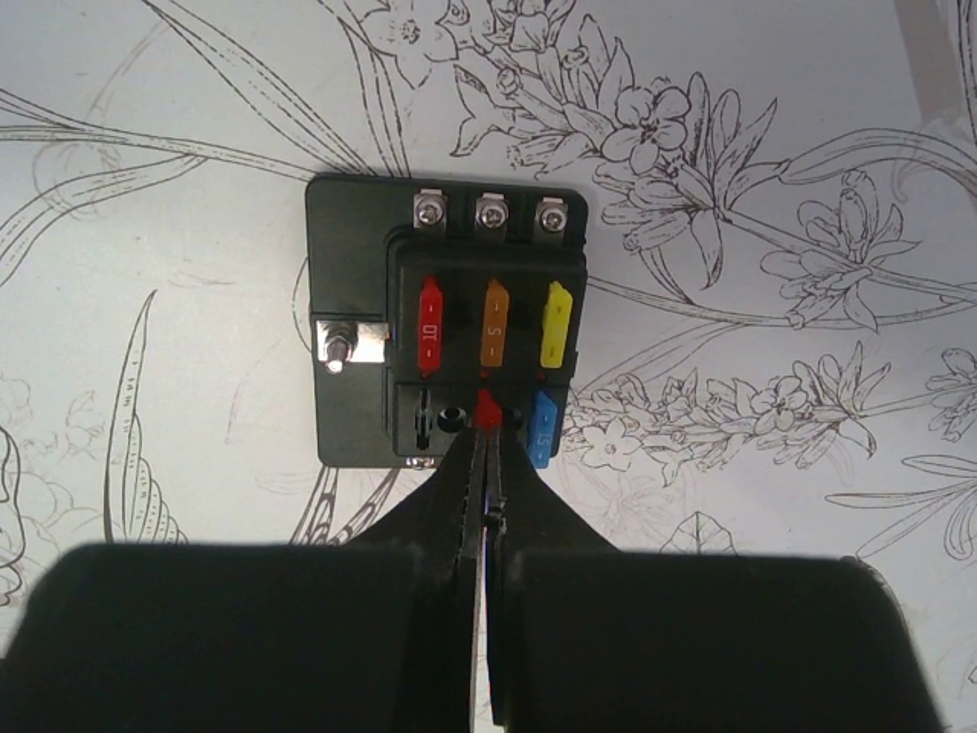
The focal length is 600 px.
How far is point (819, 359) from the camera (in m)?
0.189
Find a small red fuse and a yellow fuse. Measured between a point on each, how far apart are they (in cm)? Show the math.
Small red fuse: pixel (432, 298), depth ≈ 13.8 cm
Yellow fuse: pixel (557, 309), depth ≈ 14.2 cm
Offset across the image ≈ 2.9 cm
Depth offset = 14.2 - 13.8 = 0.4 cm
Distance = √(offset across the image² + depth offset²) = √(2.9² + 0.4²) = 2.9 cm
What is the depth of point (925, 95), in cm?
15.5
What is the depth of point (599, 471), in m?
0.200
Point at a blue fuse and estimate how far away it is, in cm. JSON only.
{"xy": [544, 411], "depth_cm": 15.4}
